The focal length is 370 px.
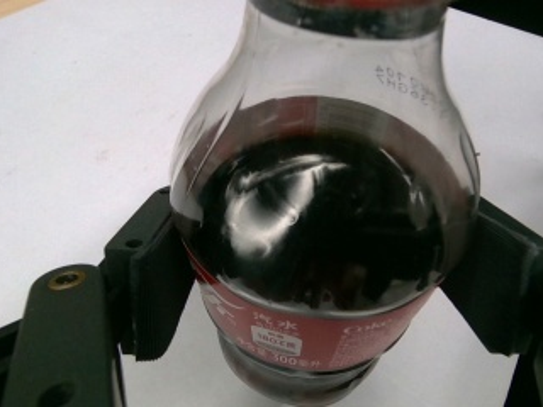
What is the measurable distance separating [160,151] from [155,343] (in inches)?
7.98

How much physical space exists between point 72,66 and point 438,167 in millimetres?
338

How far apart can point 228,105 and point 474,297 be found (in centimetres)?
7.3

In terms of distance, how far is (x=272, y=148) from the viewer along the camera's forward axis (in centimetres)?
6.6

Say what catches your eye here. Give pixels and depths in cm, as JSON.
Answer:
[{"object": "cola bottle", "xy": [324, 229], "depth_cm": 6.5}]

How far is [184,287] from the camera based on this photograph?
0.310 feet

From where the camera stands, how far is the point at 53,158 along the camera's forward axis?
258 millimetres

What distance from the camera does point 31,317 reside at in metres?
0.063

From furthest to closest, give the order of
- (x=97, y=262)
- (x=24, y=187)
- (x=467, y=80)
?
(x=467, y=80) > (x=24, y=187) > (x=97, y=262)

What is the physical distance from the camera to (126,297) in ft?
0.256

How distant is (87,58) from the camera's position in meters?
0.325

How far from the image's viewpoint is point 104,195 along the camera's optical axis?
0.241m

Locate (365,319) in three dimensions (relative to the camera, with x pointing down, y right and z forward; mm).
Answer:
(22, 18, 70)

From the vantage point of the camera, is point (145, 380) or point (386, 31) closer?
point (386, 31)

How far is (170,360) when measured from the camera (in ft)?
0.602

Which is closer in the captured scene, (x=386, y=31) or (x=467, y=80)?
(x=386, y=31)

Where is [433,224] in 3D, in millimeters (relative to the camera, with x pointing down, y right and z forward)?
(4, 31, 69)
